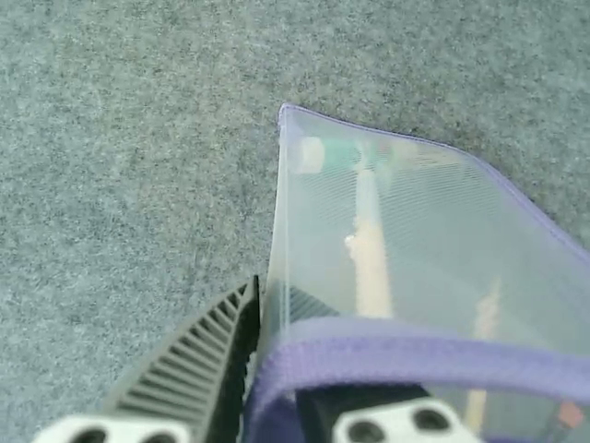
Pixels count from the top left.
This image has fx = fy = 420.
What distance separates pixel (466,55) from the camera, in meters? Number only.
0.286

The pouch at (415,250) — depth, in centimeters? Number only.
25.2

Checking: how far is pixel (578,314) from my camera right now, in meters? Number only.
0.257

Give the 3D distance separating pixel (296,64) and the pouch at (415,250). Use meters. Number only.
0.144

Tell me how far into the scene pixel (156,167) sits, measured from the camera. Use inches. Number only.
10.5

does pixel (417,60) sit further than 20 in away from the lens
No.

